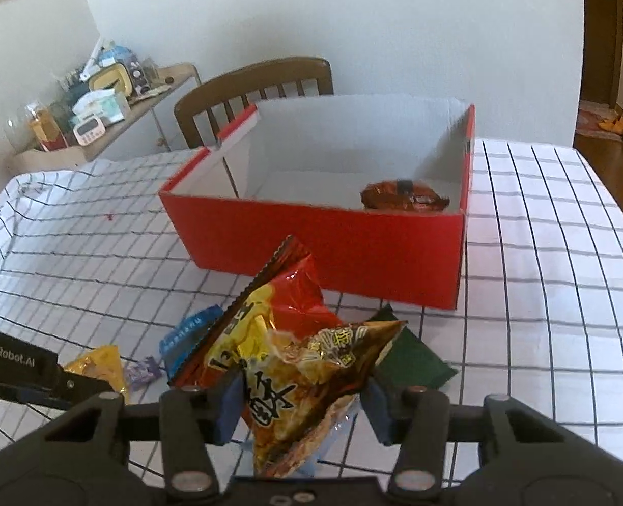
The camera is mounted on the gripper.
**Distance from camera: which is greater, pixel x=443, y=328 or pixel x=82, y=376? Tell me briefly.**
Pixel x=443, y=328 is farther.

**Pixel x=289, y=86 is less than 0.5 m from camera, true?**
no

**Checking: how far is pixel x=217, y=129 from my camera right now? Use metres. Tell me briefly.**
Close to 1.043 m.

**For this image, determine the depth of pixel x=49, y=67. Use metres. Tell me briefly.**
Looks like 0.905 m.

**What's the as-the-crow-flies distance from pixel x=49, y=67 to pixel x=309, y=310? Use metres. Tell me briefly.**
Roughly 1.300 m in a straight line.

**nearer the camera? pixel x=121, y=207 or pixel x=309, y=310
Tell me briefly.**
The closer one is pixel x=309, y=310.

